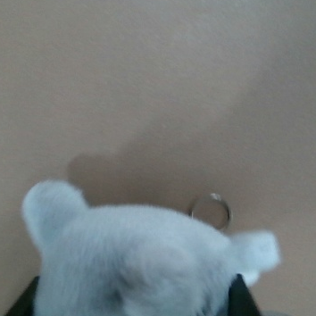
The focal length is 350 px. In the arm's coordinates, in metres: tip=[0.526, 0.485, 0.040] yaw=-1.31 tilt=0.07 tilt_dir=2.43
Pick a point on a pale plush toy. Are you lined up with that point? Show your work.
Pale plush toy: at (133, 297)
Where the gripper would land: (139, 284)
Gap right in the image ≈ 0.003 m
Gap up in the image ≈ 0.017 m, after correcting for the viewing angle (in raw pixels, the point is below the landing spot)
Image right, in the arm's axes = (cos(yaw), sin(yaw)) = (cos(-1.31), sin(-1.31)) = (0.258, -0.966)
Image up, in the arm's axes = (-sin(yaw), cos(yaw)) = (0.966, 0.258)
Move = gap right × image right + gap up × image up = 0.003 × (0.258, -0.966) + 0.017 × (0.966, 0.258) = (0.017, 0.001) m
New position = tip + move = (0.526, 0.485) + (0.017, 0.001) = (0.543, 0.486) m
Length of the move = √(0.017² + 0.001²) = 0.017 m
Lined up (within 0.02 m)? 0.017 < 0.02, so yes
